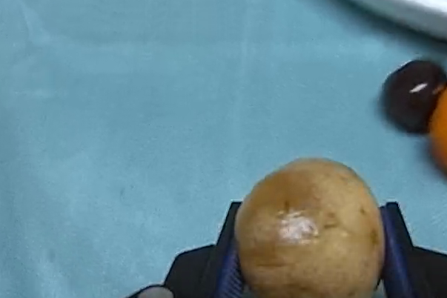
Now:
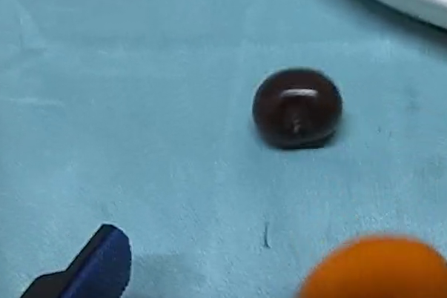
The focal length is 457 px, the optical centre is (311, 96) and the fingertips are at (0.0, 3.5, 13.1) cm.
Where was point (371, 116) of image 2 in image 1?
[363, 109]
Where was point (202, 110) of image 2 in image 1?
[209, 103]
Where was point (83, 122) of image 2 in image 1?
[95, 113]
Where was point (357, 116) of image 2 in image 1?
[352, 108]
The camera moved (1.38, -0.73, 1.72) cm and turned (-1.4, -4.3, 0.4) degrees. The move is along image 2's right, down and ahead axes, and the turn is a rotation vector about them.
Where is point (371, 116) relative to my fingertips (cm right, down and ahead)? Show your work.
Same point in image 1: (363, 109)
Lens distortion: small
With the camera's turn undone = (363, 109) rotated by (1.4, 4.3, -0.4) degrees = (398, 97)
Shift in x = 398 - 371 = 27 px
Pixels from centre = 398 - 311 = 87 px
Depth = (focal length × move right - pixels from centre × move ahead) / shift = (457 × 1.38 - 87 × 1.72) / 27 = (630.66 - 149.64) / 27 = 481.02 / 27 = 17.8 cm
Right of the camera = (x - centre x) × depth / focal length = (371 - 311) × 17.8 / 457 = 2.3 cm
Down from the camera = (y - centre y) × depth / focal length = (116 - 96) × 17.8 / 457 = 0.8 cm
From the fingertips = (right, down, depth) - fingertips = (2.3, 0.8, 17.8) - (0.0, 3.5, 13.1) = (2.3, -2.7, 4.7) cm
Would closing now pinch that exact spot? no
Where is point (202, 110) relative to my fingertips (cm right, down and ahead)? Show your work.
Same point in image 1: (209, 103)
Lens distortion: small
With the camera's turn undone = (209, 103) rotated by (1.4, 4.3, -0.4) degrees = (244, 92)
Shift in x = 244 - 202 = 42 px
Pixels from centre = 244 - 311 = -67 px
Depth = (focal length × move right - pixels from centre × move ahead) / shift = (457 × 1.38 - (-67) × 1.72) / 42 = (630.66 - (-115.24)) / 42 = 745.9 / 42 = 17.8 cm
Right of the camera = (x - centre x) × depth / focal length = (202 - 311) × 17.8 / 457 = -4.2 cm
Down from the camera = (y - centre y) × depth / focal length = (110 - 96) × 17.8 / 457 = 0.5 cm
From the fingertips = (right, down, depth) - fingertips = (-4.2, 0.5, 17.8) - (0.0, 3.5, 13.1) = (-4.2, -3.0, 4.7) cm
Would closing now pinch that exact spot? no
